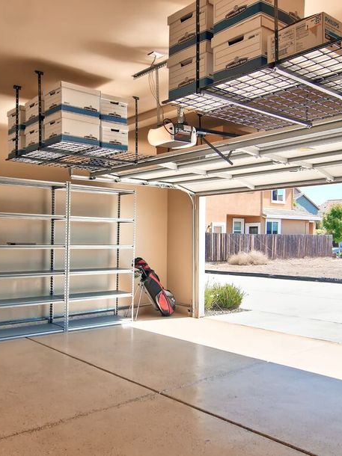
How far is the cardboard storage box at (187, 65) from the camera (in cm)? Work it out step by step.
Edge pixels: (209, 41), (169, 90)
True size ≈ 41.4 cm
Apparent size = √((209 - 169)² + (90 - 41)²) = 63 px
Focal length ≈ 420 px
Distance from the camera = focal length · true size / apparent size = 420 · 41.4 / 63 = 276.0 cm
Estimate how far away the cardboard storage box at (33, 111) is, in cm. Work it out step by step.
Edge pixels: (33, 97), (32, 122)
True size ≈ 27.0 cm
Apparent size = √((33 - 32)² + (122 - 97)²) = 25 px
Distance from the camera = focal length · true size / apparent size = 420 · 27.0 / 25 = 453.6 cm
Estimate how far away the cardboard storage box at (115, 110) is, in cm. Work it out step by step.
Edge pixels: (113, 96), (113, 122)
True size ≈ 27.7 cm
Apparent size = 122 - 96 = 26 px
Distance from the camera = focal length · true size / apparent size = 420 · 27.7 / 26 = 447.5 cm
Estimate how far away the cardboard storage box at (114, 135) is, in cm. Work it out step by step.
Edge pixels: (114, 122), (114, 149)
True size ≈ 29.2 cm
Apparent size = 149 - 122 = 27 px
Distance from the camera = focal length · true size / apparent size = 420 · 29.2 / 27 = 454.2 cm
